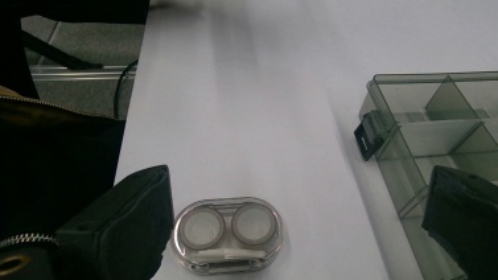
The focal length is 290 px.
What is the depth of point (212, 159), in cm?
21.1
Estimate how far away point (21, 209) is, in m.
0.198
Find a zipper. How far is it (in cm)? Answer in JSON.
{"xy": [28, 238], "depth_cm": 18.4}
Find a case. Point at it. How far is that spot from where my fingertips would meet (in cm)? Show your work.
Where the fingertips would meet: pixel (296, 180), depth ~ 11.2 cm
Case: pixel (229, 234), depth ~ 16.5 cm
Ahead = object depth - fingertip depth = 16.5 - 11.2 = 5.3 cm
Right of the fingertips ~ -3.5 cm
Down from the fingertips ~ 3.5 cm
Distance = sqrt(ahead**2 + right**2 + down**2) = sqrt(5.3**2 + (-3.5)**2 + 3.5**2) = 7.3 cm
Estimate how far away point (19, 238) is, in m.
0.182
